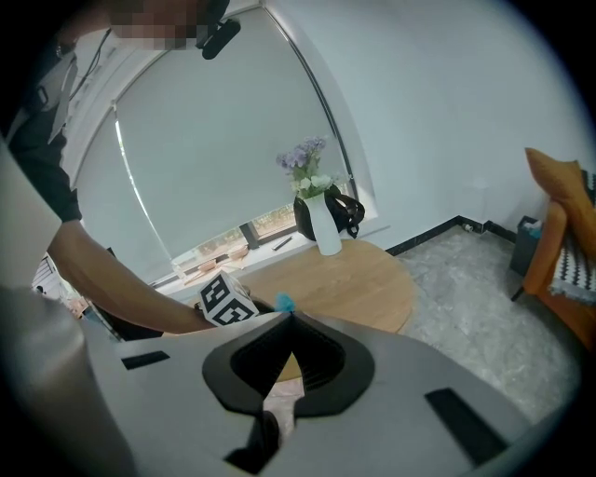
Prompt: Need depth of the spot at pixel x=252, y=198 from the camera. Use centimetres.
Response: 98.2 cm

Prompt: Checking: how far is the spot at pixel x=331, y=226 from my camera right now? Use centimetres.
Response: 51.0 cm

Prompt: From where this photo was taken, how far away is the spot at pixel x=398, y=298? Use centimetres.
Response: 27.1 cm

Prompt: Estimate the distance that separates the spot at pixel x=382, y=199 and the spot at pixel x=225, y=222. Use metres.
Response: 1.122 m

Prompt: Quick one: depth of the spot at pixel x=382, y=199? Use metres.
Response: 0.794 m

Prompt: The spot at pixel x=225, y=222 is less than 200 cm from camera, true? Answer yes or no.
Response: Yes

